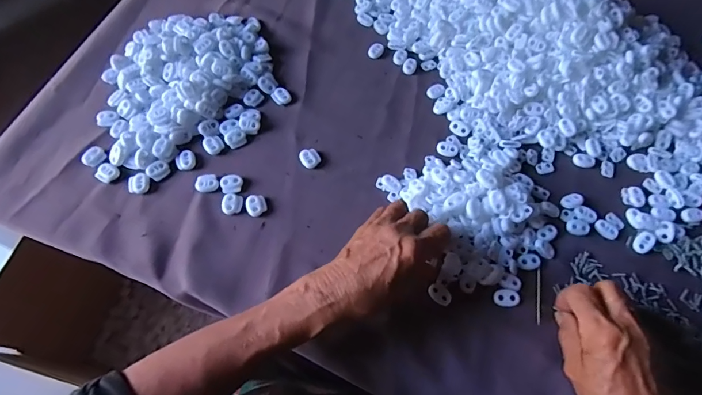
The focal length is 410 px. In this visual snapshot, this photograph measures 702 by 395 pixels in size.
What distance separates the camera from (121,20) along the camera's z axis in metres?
0.504

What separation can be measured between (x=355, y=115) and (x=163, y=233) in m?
0.236

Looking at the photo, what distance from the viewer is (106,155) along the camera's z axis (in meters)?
0.420

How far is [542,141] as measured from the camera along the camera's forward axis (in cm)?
44.5

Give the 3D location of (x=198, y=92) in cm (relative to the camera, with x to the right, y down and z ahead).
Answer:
(-16.3, -11.3, 43.6)

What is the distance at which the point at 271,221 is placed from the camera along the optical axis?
1.316 feet

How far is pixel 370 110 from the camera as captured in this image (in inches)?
18.24

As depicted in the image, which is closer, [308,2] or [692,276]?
[692,276]

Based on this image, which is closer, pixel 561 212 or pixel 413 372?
pixel 413 372

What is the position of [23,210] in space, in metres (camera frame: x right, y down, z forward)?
(-0.319, 0.013, 0.397)

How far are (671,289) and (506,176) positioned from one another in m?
0.183

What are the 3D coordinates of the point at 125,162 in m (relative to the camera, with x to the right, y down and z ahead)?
(-0.231, -0.036, 0.417)

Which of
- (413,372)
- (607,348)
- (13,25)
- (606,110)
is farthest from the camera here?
(13,25)

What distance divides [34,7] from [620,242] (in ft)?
5.633

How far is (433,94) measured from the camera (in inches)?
18.53

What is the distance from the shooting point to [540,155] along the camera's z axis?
0.444 meters

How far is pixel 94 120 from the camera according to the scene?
0.441 m

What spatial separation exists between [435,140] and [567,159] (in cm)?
14.5

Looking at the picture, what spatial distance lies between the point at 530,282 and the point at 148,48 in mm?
478

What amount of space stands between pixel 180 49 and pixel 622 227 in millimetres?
509

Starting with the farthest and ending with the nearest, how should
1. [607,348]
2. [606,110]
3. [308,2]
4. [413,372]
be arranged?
[308,2] > [606,110] > [413,372] > [607,348]

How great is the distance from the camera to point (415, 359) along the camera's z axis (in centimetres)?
35.0

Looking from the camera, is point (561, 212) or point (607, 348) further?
point (561, 212)
